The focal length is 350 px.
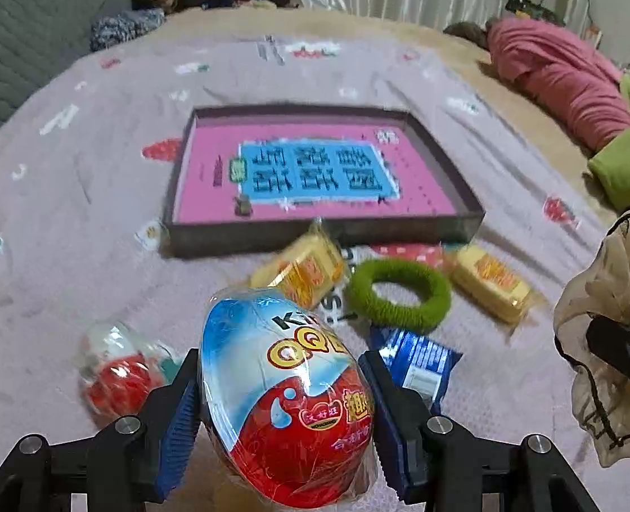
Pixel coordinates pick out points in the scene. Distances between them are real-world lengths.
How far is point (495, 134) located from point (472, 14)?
280.3cm

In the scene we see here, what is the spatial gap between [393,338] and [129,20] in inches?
52.13

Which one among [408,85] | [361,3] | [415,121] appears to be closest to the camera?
[415,121]

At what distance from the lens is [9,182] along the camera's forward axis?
0.32m

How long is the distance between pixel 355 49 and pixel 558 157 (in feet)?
1.78

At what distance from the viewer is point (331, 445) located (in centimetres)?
7.6

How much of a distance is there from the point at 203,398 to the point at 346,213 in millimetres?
274

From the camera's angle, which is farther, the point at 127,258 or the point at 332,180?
the point at 332,180

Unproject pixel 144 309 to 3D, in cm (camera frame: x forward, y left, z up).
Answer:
(24.0, 12.9, -4.0)

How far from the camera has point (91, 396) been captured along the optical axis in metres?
0.16

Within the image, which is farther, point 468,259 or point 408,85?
point 408,85

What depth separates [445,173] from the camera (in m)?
0.40

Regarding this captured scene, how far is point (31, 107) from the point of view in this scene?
17.97 inches

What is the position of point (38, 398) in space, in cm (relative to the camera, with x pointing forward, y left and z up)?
(17.1, 19.2, -9.9)

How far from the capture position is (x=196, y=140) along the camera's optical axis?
40.8 cm

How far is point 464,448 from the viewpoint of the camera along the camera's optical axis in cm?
6.7

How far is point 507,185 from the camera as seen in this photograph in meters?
0.42
